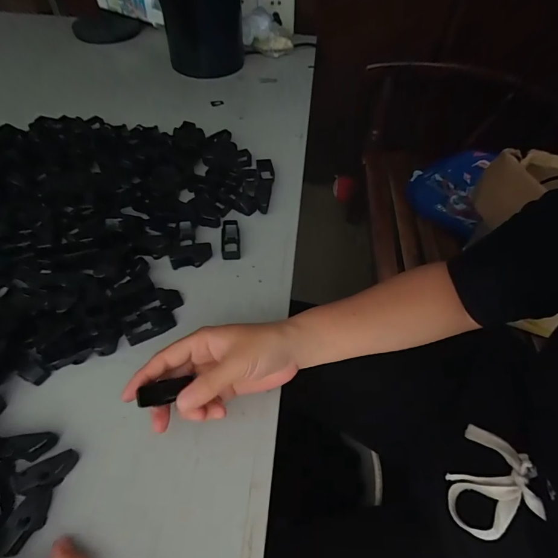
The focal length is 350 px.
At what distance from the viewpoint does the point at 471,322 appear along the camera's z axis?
0.355m

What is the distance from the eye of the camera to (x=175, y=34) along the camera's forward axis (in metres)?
0.699

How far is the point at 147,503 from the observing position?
282mm

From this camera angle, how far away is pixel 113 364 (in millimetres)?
344

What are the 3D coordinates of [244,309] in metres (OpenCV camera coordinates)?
(-0.037, 0.033, 0.387)

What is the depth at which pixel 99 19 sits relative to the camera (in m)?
0.895

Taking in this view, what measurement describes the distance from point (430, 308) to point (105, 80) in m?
0.880

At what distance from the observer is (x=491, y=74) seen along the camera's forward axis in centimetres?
89.3

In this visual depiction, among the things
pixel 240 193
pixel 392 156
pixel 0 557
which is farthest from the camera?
pixel 392 156

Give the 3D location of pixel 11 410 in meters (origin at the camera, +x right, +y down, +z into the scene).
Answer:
(-0.236, 0.116, 0.312)

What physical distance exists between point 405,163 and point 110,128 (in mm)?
807

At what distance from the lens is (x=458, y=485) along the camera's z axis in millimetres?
329

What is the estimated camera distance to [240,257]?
16.92 inches

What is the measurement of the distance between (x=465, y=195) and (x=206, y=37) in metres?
0.673

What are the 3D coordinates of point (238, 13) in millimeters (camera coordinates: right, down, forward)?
(-82, -544, 726)

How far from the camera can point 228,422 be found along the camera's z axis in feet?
1.035

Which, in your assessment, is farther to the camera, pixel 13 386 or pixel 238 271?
pixel 238 271

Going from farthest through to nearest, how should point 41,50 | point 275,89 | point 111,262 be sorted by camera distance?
1. point 41,50
2. point 275,89
3. point 111,262

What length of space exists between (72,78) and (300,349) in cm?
89.7

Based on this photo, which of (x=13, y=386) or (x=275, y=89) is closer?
(x=13, y=386)

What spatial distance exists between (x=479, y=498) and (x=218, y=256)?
353mm

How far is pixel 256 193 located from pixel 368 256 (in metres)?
0.676

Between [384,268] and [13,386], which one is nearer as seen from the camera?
[13,386]
